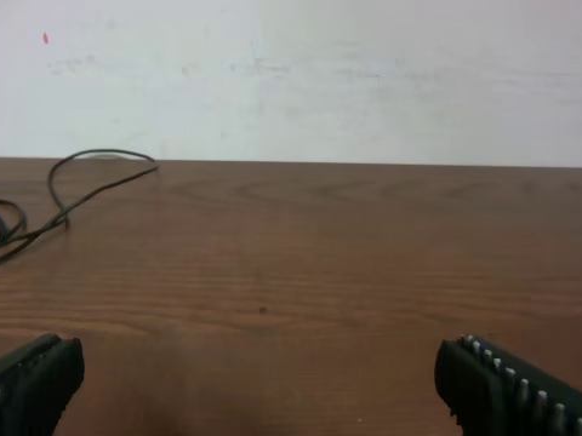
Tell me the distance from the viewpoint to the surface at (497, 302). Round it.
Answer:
The z-distance from the camera to the surface at (497, 302) is 15 in.
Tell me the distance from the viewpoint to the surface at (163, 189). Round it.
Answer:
The z-distance from the camera to the surface at (163, 189) is 20 in.
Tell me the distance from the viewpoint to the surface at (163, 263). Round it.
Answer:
The z-distance from the camera to the surface at (163, 263) is 15 in.
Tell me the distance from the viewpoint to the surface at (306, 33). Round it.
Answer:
The z-distance from the camera to the surface at (306, 33) is 21 in.
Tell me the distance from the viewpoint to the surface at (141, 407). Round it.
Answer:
The z-distance from the camera to the surface at (141, 407) is 10 in.
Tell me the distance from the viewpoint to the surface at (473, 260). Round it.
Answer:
The z-distance from the camera to the surface at (473, 260) is 18 in.
